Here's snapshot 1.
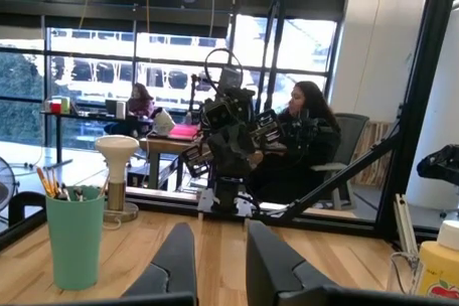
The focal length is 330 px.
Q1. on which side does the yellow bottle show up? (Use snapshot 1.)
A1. right

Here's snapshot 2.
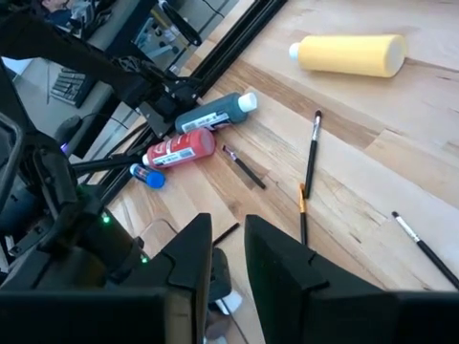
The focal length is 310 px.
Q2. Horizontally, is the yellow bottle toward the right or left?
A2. right

